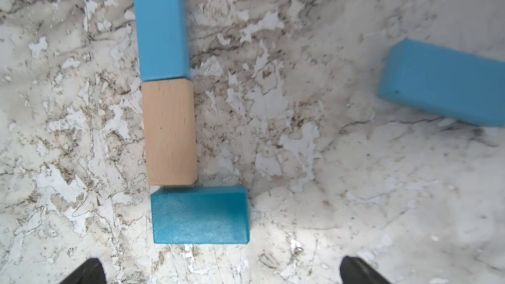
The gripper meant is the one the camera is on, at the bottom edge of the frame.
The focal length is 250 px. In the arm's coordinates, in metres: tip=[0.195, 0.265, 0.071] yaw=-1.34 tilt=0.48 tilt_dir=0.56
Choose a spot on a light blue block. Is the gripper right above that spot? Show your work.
Light blue block: at (161, 27)
Where the gripper would land: (232, 225)
Error right in the picture ≈ -0.042 m
Error up in the picture ≈ 0.109 m
Picture right, in the arm's axes = (cos(yaw), sin(yaw)) = (cos(-1.34), sin(-1.34)) = (0.229, -0.973)
Picture up, in the arm's axes = (-sin(yaw), cos(yaw)) = (0.973, 0.229)
Move = error right × picture right + error up × picture up = -0.042 × (0.229, -0.973) + 0.109 × (0.973, 0.229) = (0.096, 0.066) m
Goal = tip + move = (0.195, 0.265) + (0.096, 0.066) = (0.291, 0.331) m
Distance to move = √(0.096² + 0.066²) = 0.116 m
Lined up (within 0.02 m)? 0.116 ≥ 0.02, so no
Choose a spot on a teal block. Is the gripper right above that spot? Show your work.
Teal block: at (200, 214)
Where the gripper would land: (232, 225)
Error right in the picture ≈ -0.019 m
Error up in the picture ≈ 0.005 m
Picture right, in the arm's axes = (cos(yaw), sin(yaw)) = (cos(-1.34), sin(-1.34)) = (0.229, -0.973)
Picture up, in the arm's axes = (-sin(yaw), cos(yaw)) = (0.973, 0.229)
Move = error right × picture right + error up × picture up = -0.019 × (0.229, -0.973) + 0.005 × (0.973, 0.229) = (0.001, 0.020) m
Goal = tip + move = (0.195, 0.265) + (0.001, 0.020) = (0.196, 0.285) m
Distance to move = √(0.001² + 0.020²) = 0.02002 m
Lined up (within 0.02 m)? 0.02002 ≥ 0.02, so no
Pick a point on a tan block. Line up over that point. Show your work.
Tan block: at (170, 132)
Where the gripper would land: (232, 225)
Error right in the picture ≈ -0.037 m
Error up in the picture ≈ 0.051 m
Picture right, in the arm's axes = (cos(yaw), sin(yaw)) = (cos(-1.34), sin(-1.34)) = (0.229, -0.973)
Picture up, in the arm's axes = (-sin(yaw), cos(yaw)) = (0.973, 0.229)
Move = error right × picture right + error up × picture up = -0.037 × (0.229, -0.973) + 0.051 × (0.973, 0.229) = (0.041, 0.048) m
Goal = tip + move = (0.195, 0.265) + (0.041, 0.048) = (0.236, 0.313) m
Distance to move = √(0.041² + 0.048²) = 0.063 m
Already lined up (within 0.02 m)? 0.063 ≥ 0.02, so no
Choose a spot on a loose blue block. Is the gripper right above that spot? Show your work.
Loose blue block: at (452, 82)
Where the gripper would land: (232, 225)
Error right in the picture ≈ 0.112 m
Error up in the picture ≈ 0.076 m
Picture right, in the arm's axes = (cos(yaw), sin(yaw)) = (cos(-1.34), sin(-1.34)) = (0.229, -0.973)
Picture up, in the arm's axes = (-sin(yaw), cos(yaw)) = (0.973, 0.229)
Move = error right × picture right + error up × picture up = 0.112 × (0.229, -0.973) + 0.076 × (0.973, 0.229) = (0.100, -0.092) m
Goal = tip + move = (0.195, 0.265) + (0.100, -0.092) = (0.295, 0.173) m
Distance to move = √(0.100² + (-0.092)²) = 0.136 m
Lined up (within 0.02 m)? 0.136 ≥ 0.02, so no
